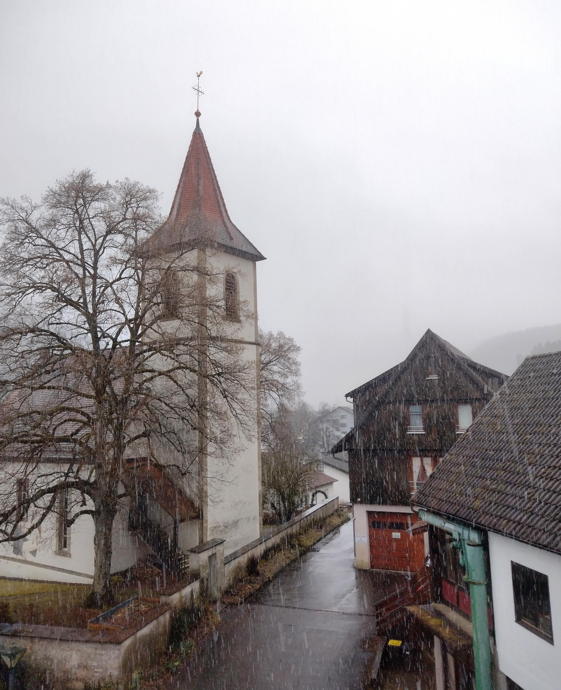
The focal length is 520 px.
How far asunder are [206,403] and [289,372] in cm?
1283

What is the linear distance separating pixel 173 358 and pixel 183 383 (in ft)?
9.75

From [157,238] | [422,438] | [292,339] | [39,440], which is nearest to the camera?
[39,440]

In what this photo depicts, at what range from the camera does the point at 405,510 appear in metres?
17.8

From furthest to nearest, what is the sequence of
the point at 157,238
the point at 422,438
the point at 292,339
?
1. the point at 292,339
2. the point at 422,438
3. the point at 157,238

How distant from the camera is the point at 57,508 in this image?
15086 millimetres

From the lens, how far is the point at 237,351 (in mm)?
14484

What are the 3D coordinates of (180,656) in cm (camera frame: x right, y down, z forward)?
(-229, 714, 1180)

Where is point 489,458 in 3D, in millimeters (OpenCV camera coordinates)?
(3619, 1966, 8914)

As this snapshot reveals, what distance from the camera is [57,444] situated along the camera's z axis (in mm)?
12117

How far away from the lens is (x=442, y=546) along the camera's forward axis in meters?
10.3

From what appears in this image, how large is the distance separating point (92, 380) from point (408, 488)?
11394 millimetres

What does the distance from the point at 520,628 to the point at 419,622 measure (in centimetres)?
292

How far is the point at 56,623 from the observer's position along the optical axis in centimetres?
1188

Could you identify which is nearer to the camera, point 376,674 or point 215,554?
point 376,674

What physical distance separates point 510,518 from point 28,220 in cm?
1188

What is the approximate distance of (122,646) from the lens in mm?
10242

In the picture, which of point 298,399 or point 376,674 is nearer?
point 376,674

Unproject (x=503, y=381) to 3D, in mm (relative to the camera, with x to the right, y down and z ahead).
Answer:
(7615, 1263, 17641)

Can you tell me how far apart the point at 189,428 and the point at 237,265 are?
21.9 ft

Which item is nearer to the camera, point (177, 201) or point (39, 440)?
point (39, 440)

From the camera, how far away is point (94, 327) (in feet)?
41.2

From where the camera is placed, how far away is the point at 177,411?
13.8 m
